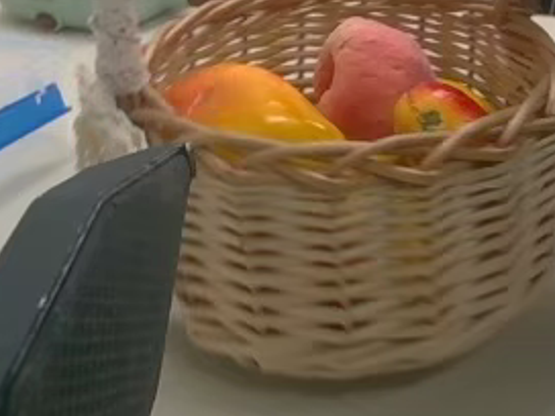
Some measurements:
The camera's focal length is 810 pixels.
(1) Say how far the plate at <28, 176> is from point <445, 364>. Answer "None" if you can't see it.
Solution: None
(2) Kindly provide the distance between point <27, 382> and point <52, 25>.
Solution: around 75.2 centimetres
(3) quick q: point <131, 335> under 20 centimetres from the cam? Answer yes or no.
Solution: yes
